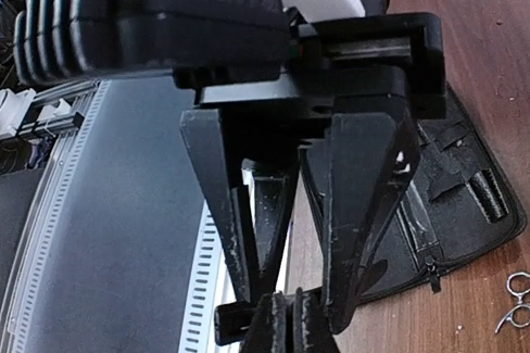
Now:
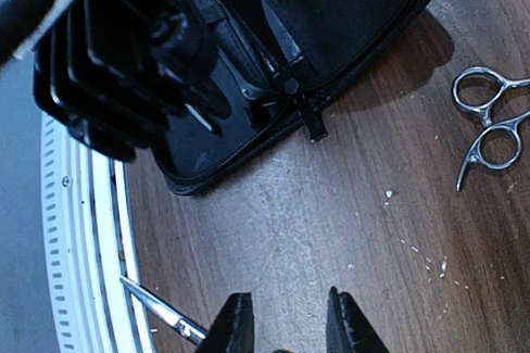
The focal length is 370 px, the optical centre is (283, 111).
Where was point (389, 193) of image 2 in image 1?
[460, 327]
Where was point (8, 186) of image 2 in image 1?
[149, 237]
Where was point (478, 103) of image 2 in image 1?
[518, 291]
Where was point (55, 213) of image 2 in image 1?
[207, 279]
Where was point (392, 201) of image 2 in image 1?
[460, 331]
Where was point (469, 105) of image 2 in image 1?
[513, 291]
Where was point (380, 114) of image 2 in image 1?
[466, 285]
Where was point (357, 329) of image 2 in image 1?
on the gripper
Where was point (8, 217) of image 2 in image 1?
[143, 262]
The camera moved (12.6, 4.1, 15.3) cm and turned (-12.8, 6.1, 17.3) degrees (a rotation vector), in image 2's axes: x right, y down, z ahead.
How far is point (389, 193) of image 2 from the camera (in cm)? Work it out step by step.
Match in image 1: (460, 327)
Lens distortion: too large to triangulate
Depth by eye ≈ 18.8 cm
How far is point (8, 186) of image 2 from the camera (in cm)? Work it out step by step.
Match in image 1: (149, 237)
Lens distortion: too large to triangulate
Depth by eye ≈ 34.3 cm
